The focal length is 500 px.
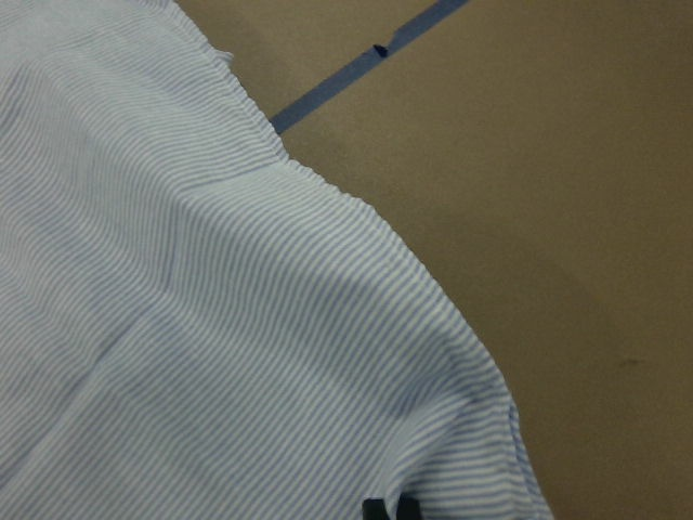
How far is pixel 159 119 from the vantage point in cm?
19.5

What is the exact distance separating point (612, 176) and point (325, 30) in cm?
14.2

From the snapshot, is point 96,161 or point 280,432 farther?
point 96,161

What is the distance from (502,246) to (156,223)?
127 mm

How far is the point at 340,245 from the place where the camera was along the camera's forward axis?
15.8 centimetres

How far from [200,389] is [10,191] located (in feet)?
0.395

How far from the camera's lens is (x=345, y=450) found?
0.517 feet

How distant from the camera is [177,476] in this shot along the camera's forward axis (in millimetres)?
164

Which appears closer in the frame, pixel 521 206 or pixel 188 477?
pixel 188 477

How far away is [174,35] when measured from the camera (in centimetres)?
21.8

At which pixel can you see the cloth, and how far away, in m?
[195, 324], 0.180 m

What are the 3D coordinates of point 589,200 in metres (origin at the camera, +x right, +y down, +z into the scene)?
(0.091, -0.022, 0.189)

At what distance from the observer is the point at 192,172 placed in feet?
0.594

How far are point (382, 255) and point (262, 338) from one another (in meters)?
0.052

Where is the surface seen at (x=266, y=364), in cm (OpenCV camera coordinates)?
(-2.8, 3.6, 17.1)

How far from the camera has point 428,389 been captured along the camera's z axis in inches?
6.02

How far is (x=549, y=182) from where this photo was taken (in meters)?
0.194

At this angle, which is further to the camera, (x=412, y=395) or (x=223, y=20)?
(x=223, y=20)
